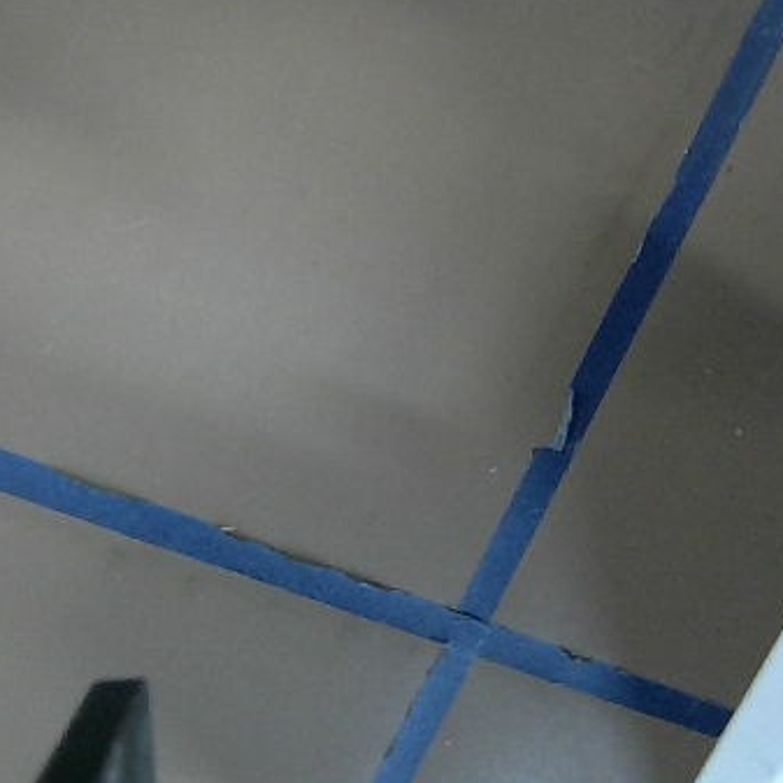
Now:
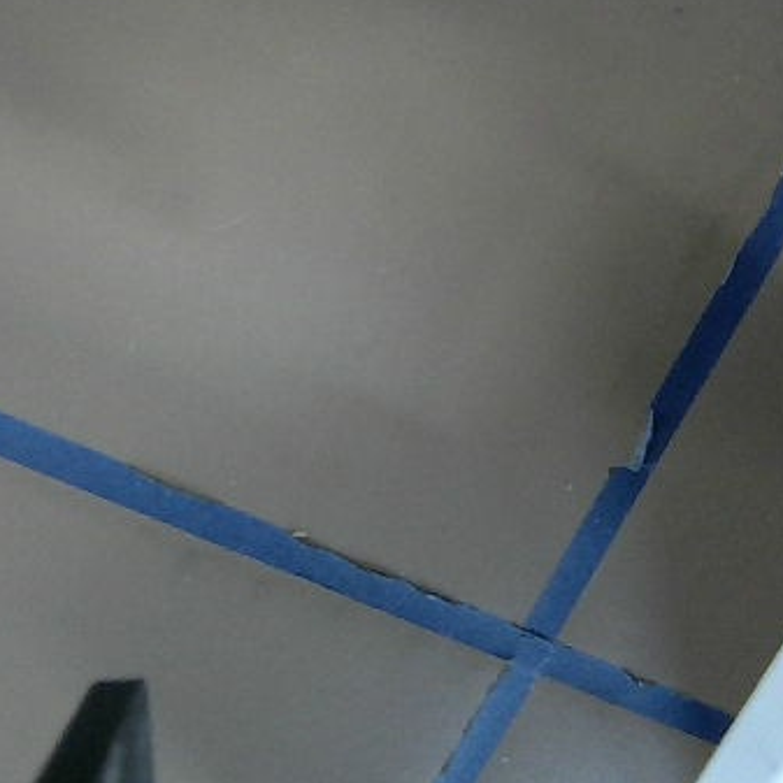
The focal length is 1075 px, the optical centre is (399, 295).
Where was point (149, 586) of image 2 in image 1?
[81, 587]
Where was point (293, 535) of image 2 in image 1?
[222, 530]
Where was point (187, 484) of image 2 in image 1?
[112, 484]
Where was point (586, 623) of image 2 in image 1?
[520, 603]
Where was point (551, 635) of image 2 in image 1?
[486, 617]
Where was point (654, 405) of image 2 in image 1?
[572, 385]
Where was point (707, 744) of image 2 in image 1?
[648, 718]
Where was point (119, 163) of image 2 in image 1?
[25, 169]
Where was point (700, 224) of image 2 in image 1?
[608, 204]
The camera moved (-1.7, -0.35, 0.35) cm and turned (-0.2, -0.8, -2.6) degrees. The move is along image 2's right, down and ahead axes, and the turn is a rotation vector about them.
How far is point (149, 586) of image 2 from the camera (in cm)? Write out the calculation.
Same point in image 1: (81, 587)
Lens distortion: small
With the camera's turn undone = (81, 587) rotated by (0.2, 0.8, 2.6) degrees = (85, 567)
Disparity in x = 85 - 149 = -64 px
Pixels from centre = 85 - 399 = -314 px
Depth = (focal length * move right - pixels from centre * move ahead) / disparity = (1075 * (-1.7) - (-314) * 0.35) / (-64) = (-1827.5 - (-109.9)) / (-64) = -1717.6 / (-64) = 26.8 cm
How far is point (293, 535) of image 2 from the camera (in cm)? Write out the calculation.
Same point in image 1: (222, 530)
Lens distortion: small
With the camera's turn undone = (222, 530) rotated by (0.2, 0.8, 2.6) degrees = (227, 518)
Disparity in x = 227 - 293 = -66 px
Pixels from centre = 227 - 399 = -172 px
Depth = (focal length * move right - pixels from centre * move ahead) / disparity = (1075 * (-1.7) - (-172) * 0.35) / (-66) = (-1827.5 - (-60.2)) / (-66) = -1767.3 / (-66) = 26.8 cm
